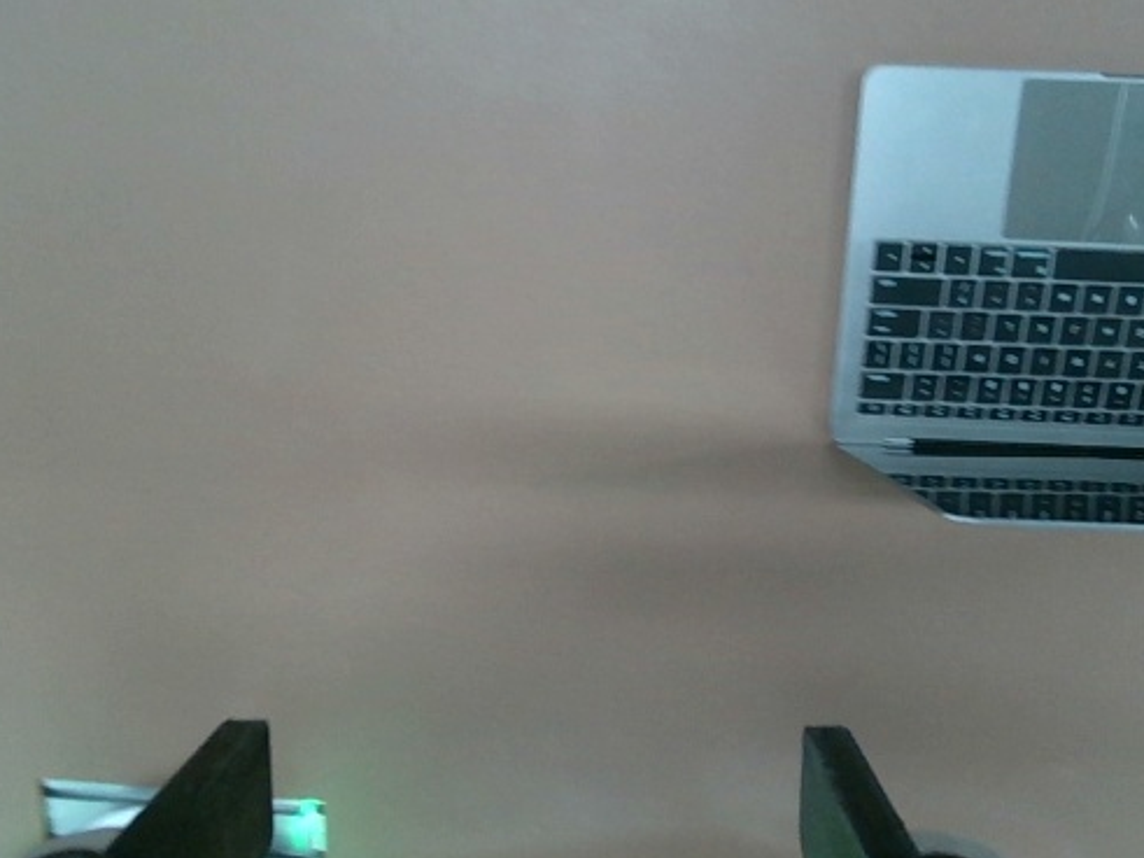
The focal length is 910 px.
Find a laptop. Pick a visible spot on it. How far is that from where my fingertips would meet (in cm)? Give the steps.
Where the fingertips would meet: pixel (540, 743), depth ≈ 16.4 cm
Laptop: pixel (1089, 315), depth ≈ 50.8 cm
Ahead = object depth - fingertip depth = 50.8 - 16.4 = 34.4 cm
Right of the fingertips ≈ 28.9 cm
Down from the fingertips ≈ -11.1 cm
Total distance = √(ahead² + right² + down²) = √(34.4² + 28.9² + (-11.1)²) = 46.3 cm
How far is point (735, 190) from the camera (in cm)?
50.1
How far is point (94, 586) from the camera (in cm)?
57.5
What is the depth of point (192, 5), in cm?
48.4
